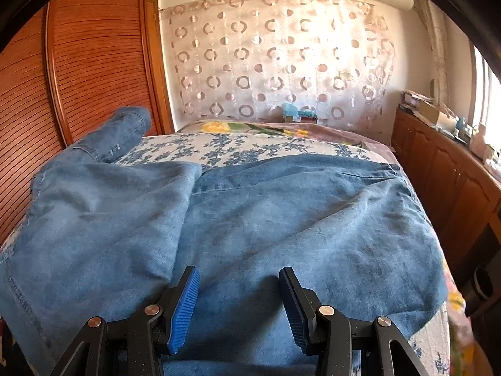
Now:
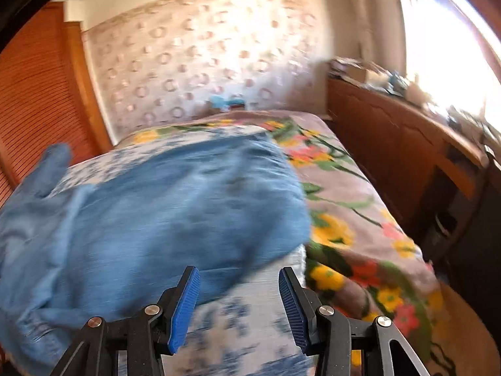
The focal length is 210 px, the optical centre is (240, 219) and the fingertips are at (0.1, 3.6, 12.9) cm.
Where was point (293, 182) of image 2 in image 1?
[432, 230]
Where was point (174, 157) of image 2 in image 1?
[312, 165]
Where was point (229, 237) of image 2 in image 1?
[407, 281]
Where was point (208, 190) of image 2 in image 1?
[370, 220]
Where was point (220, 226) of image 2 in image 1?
[396, 266]
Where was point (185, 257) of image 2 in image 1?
[367, 297]
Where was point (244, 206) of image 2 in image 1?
[409, 247]
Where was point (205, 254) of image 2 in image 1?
[388, 298]
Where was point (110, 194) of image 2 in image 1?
[240, 188]
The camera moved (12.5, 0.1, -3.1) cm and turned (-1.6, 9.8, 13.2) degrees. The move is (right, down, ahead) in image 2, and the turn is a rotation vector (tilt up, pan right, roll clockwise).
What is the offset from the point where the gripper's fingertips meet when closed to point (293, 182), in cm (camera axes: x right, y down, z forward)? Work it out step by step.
In image 1: (432, 230)
Lens distortion: too large to triangulate
Estimated depth ≈ 23.0 cm
Right of the camera ≈ 5.9 cm
Down from the camera ≈ -4.3 cm
Offset = (right, down, depth) - fingertips = (5.9, -4.3, 23.0) - (0.1, 3.6, 12.9) = (5.8, -7.9, 10.1) cm
Between the fingers? no
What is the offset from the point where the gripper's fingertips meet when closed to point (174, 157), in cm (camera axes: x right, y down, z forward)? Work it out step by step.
In image 1: (312, 165)
Lens distortion: too large to triangulate
Estimated depth ≈ 28.0 cm
Right of the camera ≈ -9.4 cm
Down from the camera ≈ -8.8 cm
Offset = (right, down, depth) - fingertips = (-9.4, -8.8, 28.0) - (0.1, 3.6, 12.9) = (-9.5, -12.4, 15.1) cm
Between the fingers? no
